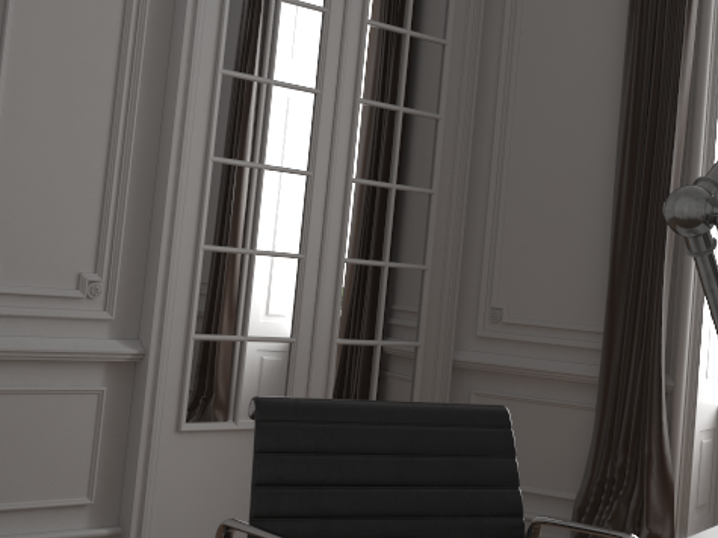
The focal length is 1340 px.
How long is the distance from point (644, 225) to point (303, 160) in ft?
4.77

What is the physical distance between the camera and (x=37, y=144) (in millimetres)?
4680

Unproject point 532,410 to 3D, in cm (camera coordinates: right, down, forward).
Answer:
(76, 62, 585)

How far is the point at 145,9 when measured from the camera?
193 inches

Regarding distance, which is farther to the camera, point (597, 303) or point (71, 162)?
point (597, 303)

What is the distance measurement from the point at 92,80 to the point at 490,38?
6.63 feet

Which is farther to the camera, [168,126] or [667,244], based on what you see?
[667,244]

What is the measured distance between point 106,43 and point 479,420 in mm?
2911

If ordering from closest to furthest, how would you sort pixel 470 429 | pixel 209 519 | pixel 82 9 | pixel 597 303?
pixel 470 429, pixel 82 9, pixel 209 519, pixel 597 303

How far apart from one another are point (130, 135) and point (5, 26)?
59cm

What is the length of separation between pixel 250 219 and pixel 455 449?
9.89ft

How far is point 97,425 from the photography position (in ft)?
16.1

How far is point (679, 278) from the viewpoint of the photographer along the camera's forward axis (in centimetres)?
550

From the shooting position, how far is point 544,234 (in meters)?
5.87

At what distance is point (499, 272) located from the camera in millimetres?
5979

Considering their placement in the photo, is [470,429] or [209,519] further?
[209,519]

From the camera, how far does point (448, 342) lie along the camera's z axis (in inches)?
235

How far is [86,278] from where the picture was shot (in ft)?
15.8

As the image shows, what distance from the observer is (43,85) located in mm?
4677

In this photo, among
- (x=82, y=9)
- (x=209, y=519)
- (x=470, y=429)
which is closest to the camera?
(x=470, y=429)

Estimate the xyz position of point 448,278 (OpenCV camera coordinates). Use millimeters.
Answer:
(397, 43, 5944)

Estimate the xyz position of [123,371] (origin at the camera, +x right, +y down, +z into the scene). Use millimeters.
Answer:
(-838, 361, 4964)

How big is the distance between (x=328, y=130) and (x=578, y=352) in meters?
1.45
